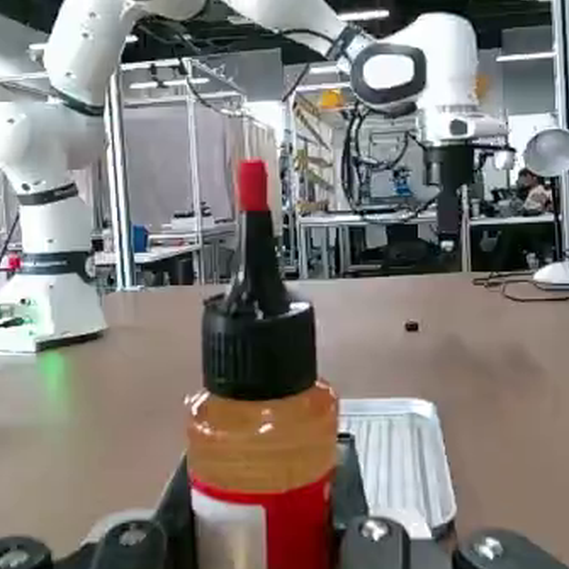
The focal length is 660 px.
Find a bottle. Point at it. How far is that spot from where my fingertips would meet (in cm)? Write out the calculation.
Where the fingertips would meet: pixel (275, 471), depth ≈ 15.6 cm
Bottle: pixel (262, 416), depth ≈ 11.5 cm
Forward = object depth - fingertip depth = 11.5 - 15.6 = -4.1 cm
Right of the fingertips ≈ 0.0 cm
Down from the fingertips ≈ -2.4 cm
Total distance = √(forward² + right² + down²) = √((-4.1)² + 0.0² + (-2.4)²) = 4.8 cm
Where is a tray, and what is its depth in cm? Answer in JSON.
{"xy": [398, 432], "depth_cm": 59.5}
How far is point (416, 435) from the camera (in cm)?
58.2
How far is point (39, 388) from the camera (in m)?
0.824
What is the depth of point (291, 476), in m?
0.114
